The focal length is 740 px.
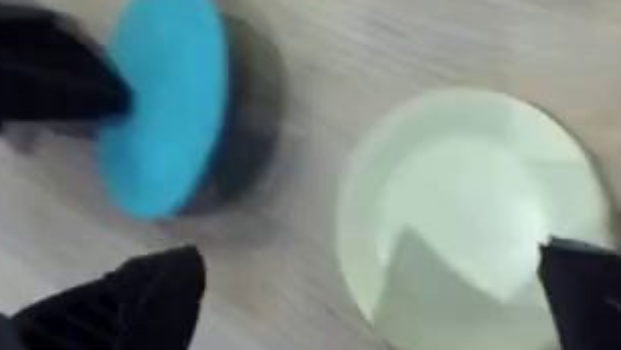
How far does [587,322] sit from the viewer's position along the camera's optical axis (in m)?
0.149

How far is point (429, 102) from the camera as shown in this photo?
1.013 ft

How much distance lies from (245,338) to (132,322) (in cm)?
20.7

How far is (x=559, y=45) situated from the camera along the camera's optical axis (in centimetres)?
29.2

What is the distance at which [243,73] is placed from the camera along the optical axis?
36.3 cm

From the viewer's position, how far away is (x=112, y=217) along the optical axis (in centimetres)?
39.8

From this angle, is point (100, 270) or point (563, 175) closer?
point (563, 175)

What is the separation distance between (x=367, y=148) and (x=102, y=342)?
0.190m

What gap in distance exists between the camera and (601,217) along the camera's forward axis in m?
0.272

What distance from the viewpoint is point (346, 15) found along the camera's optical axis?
1.111 ft

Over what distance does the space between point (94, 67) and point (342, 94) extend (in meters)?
0.128

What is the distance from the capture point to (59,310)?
154 mm

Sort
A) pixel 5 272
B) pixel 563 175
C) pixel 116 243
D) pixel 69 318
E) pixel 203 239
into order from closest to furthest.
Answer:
1. pixel 69 318
2. pixel 563 175
3. pixel 203 239
4. pixel 116 243
5. pixel 5 272

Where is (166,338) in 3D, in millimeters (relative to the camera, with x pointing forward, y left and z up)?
(169, 32, -37)

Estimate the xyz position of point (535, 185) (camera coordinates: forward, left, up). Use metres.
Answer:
(0.287, -0.089, -0.004)

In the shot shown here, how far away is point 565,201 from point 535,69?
0.184ft

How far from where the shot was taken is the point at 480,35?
308 mm

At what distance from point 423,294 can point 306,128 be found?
0.312 feet

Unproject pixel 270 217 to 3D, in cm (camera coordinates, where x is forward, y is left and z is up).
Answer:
(35.2, 1.9, -2.0)

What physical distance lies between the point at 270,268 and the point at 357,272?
0.049 m

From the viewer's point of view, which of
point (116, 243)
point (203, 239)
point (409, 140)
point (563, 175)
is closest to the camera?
point (563, 175)

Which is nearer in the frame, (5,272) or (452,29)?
(452,29)

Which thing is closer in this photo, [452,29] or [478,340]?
[478,340]
